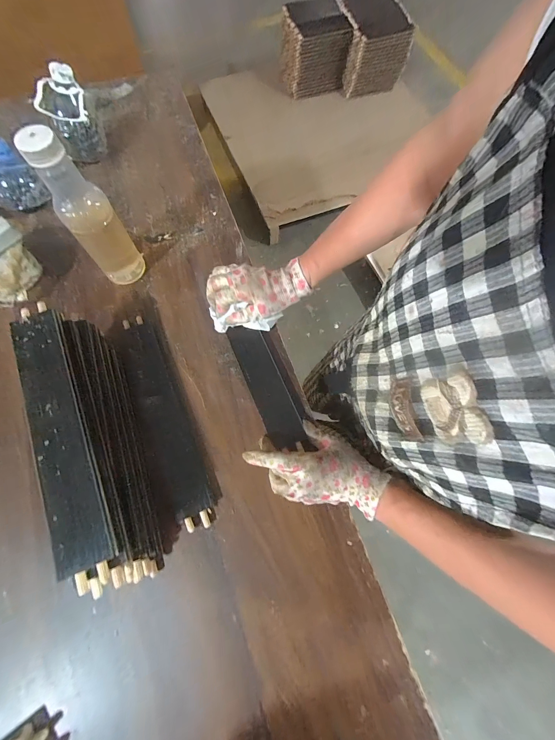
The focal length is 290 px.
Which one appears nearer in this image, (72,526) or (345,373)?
(72,526)

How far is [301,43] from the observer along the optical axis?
4.340 feet

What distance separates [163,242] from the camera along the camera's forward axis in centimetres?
50.9

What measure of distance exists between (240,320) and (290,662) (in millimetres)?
417

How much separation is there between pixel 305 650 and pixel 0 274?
0.62 metres

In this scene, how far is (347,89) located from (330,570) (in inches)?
84.01

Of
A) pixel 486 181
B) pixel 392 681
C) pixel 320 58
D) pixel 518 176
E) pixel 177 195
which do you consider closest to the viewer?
pixel 518 176

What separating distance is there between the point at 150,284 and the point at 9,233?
0.19m

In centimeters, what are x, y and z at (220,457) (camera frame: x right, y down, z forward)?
(-7.7, 12.0, 39.8)

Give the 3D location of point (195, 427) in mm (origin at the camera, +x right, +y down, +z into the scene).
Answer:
(-115, 81, 410)

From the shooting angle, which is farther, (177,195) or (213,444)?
(177,195)

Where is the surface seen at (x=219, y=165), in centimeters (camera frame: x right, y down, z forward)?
(-31.1, -109.1, 155.9)

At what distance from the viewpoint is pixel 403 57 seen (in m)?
1.46

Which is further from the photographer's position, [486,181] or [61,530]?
[61,530]

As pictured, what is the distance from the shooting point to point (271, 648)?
33.2 centimetres

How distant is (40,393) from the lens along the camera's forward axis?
0.31 m

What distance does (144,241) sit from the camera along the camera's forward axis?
0.51 metres

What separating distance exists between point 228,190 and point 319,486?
1.73 m

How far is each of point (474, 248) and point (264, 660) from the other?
0.45 metres

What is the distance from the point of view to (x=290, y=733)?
0.30 m

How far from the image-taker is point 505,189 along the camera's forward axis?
162mm

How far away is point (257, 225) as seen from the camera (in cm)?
148.7

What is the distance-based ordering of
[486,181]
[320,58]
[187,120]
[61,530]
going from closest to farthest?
[486,181] < [61,530] < [187,120] < [320,58]
